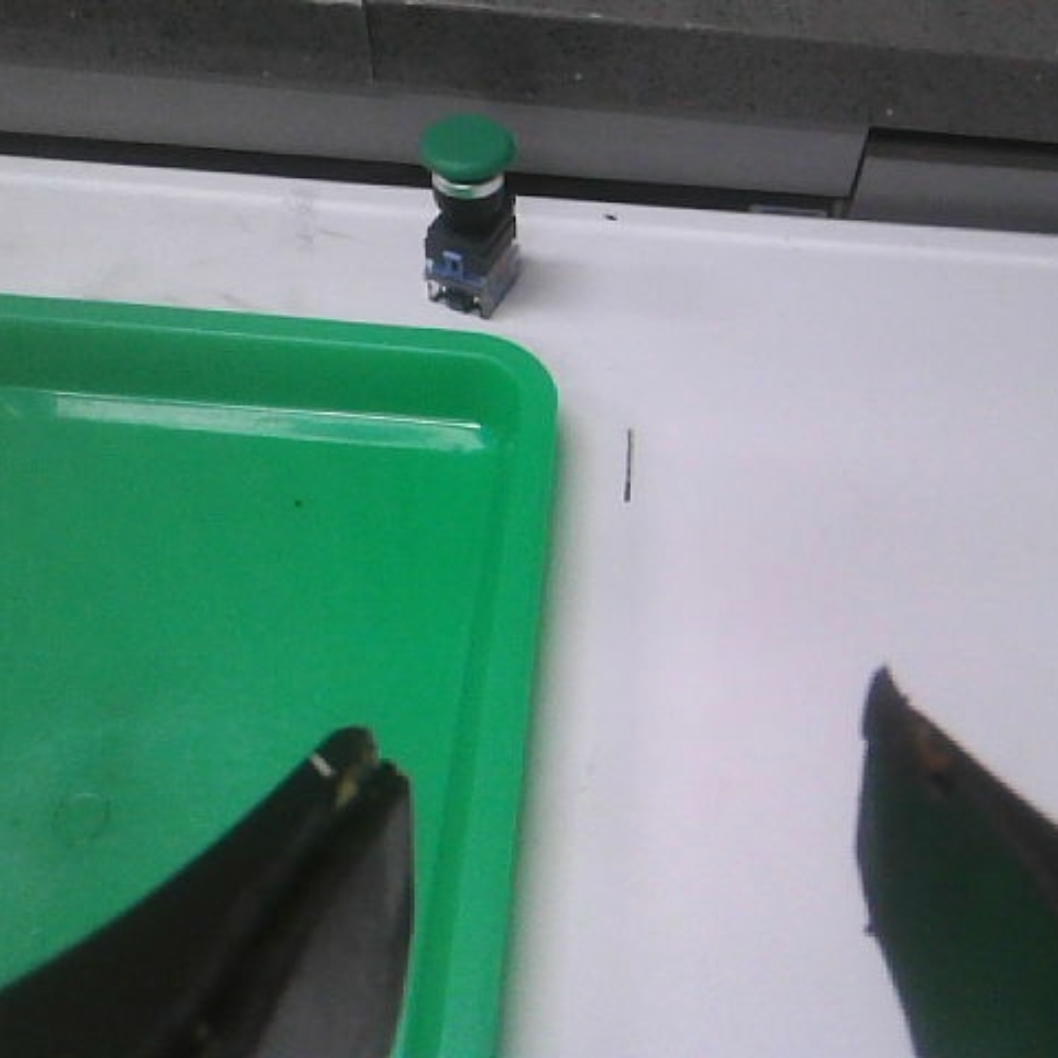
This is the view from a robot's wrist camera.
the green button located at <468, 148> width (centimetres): 3.6
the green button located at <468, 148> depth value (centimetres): 42.5
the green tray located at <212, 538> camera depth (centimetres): 39.1
